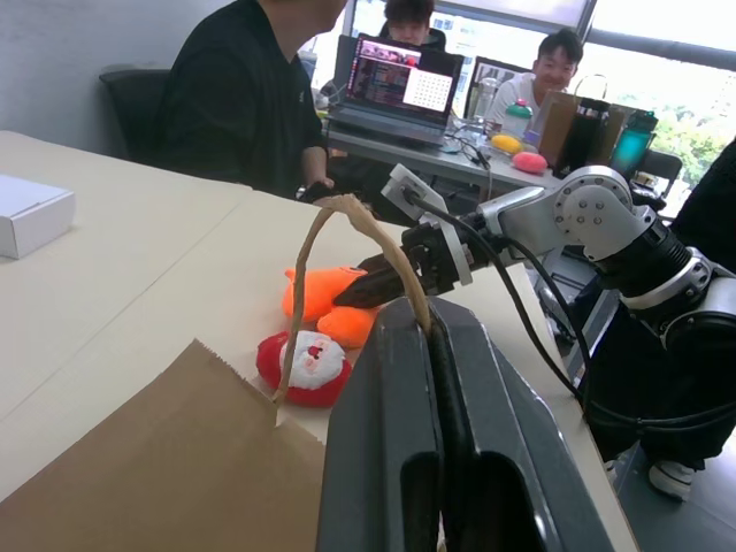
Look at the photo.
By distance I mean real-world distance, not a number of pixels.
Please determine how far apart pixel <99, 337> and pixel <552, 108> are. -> 1234 mm
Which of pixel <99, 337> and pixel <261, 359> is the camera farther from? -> Pixel <99, 337>
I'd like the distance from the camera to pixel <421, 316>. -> 81 mm
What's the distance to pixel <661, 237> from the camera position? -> 368 mm
